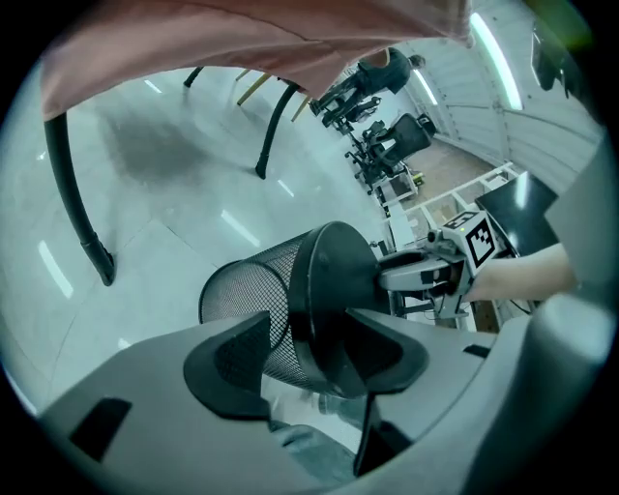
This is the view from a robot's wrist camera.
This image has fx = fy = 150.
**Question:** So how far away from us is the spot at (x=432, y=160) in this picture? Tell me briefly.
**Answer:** 264.0 cm.

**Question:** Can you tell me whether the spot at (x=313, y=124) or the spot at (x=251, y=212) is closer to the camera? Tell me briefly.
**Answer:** the spot at (x=251, y=212)

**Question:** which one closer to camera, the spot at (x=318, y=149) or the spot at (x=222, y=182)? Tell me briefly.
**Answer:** The spot at (x=222, y=182) sits closer.

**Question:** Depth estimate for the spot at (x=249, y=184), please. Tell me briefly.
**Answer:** Somewhere near 42.9 cm.

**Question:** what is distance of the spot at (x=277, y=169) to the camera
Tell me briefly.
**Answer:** About 56.7 cm from the camera.

